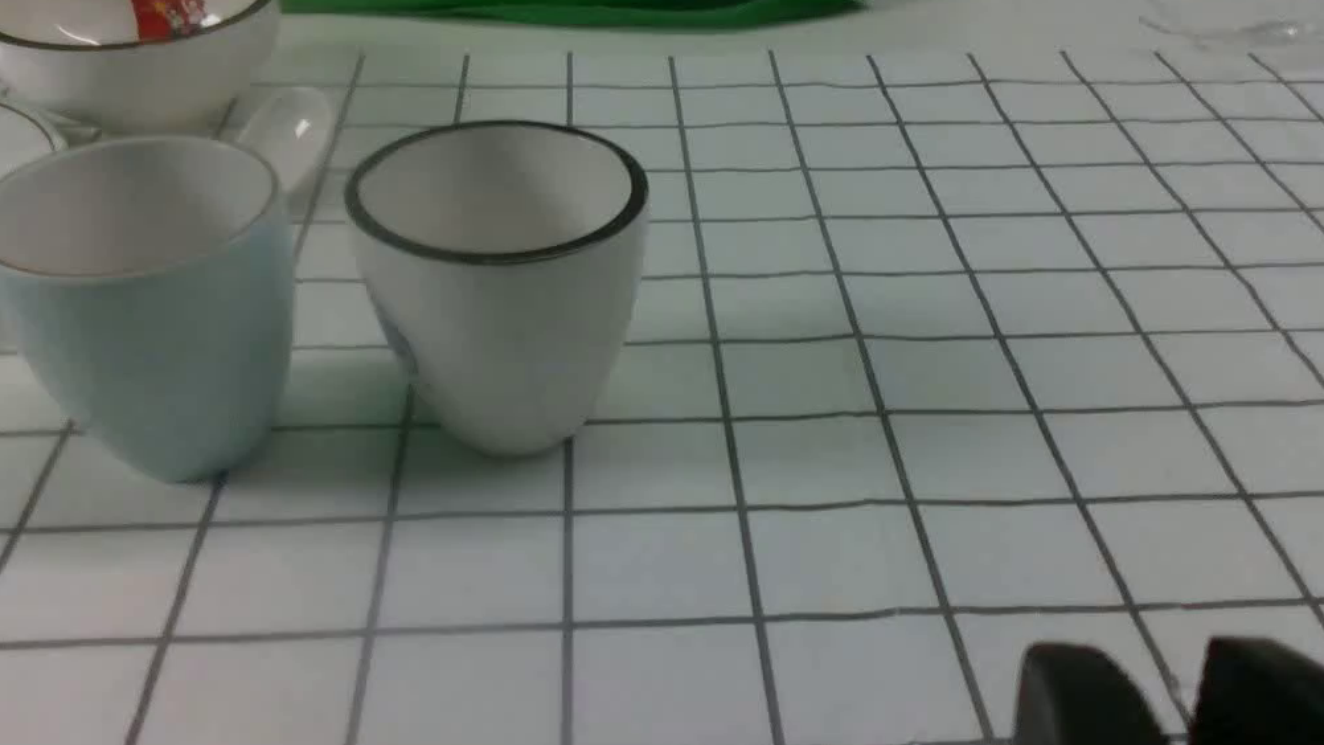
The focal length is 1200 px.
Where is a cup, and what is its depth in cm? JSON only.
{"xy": [127, 359], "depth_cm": 29.0}
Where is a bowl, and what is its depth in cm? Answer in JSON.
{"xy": [173, 5], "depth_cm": 50.4}
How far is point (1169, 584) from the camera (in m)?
0.31
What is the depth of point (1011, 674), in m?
0.28
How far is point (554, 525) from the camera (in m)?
0.32
